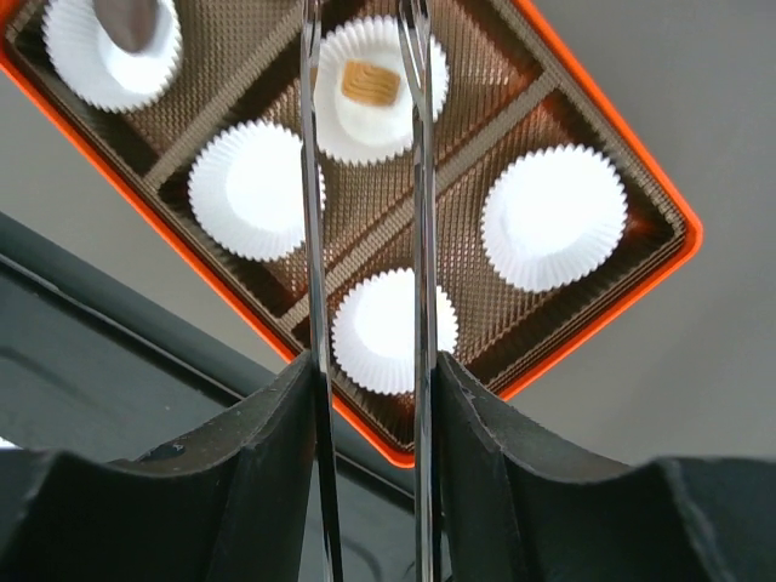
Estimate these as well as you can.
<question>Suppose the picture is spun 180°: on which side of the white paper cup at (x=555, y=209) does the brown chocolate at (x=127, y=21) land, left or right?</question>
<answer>right</answer>
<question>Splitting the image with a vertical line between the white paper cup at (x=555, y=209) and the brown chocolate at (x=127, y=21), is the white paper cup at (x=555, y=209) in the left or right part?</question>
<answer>right</answer>
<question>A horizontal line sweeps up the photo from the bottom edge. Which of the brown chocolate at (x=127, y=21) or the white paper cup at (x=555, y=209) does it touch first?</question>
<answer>the white paper cup</answer>
